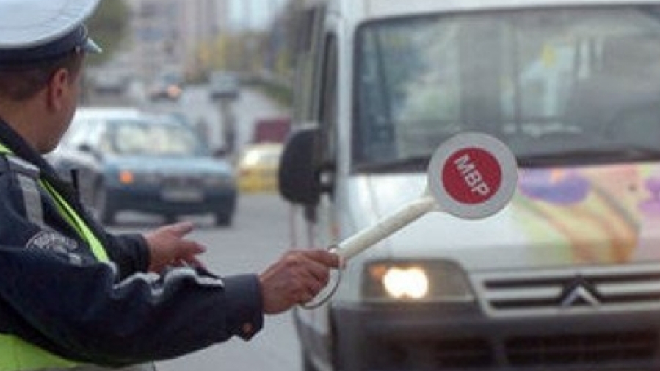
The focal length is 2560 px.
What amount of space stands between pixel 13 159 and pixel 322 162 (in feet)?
22.0

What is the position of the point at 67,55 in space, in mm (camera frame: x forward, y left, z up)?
(4277, 439, 217)

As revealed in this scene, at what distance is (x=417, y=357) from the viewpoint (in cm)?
1007

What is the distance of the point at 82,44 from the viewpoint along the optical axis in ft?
14.2

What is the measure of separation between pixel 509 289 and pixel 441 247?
0.32 m

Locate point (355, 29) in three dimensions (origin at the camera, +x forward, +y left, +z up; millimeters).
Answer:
(10874, -109, 661)

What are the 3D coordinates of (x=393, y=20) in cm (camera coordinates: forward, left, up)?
(1092, -27, 70)

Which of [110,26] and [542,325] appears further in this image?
[110,26]

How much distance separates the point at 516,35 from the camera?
35.6ft

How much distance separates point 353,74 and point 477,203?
635 cm

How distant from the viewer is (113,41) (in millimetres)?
72933

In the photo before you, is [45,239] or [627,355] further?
[627,355]

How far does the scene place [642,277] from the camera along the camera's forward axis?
1003 cm

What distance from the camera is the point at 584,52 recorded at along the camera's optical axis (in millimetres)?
10928

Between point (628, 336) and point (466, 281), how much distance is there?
2.24 ft

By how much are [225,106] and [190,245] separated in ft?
233

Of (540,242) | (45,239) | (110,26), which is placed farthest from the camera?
(110,26)

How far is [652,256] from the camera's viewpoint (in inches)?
394

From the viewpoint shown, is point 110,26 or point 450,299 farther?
point 110,26

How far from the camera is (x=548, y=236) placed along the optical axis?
997 cm

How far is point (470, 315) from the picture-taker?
10001 millimetres

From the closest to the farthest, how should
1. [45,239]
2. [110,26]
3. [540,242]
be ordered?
1. [45,239]
2. [540,242]
3. [110,26]

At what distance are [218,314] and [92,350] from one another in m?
0.23
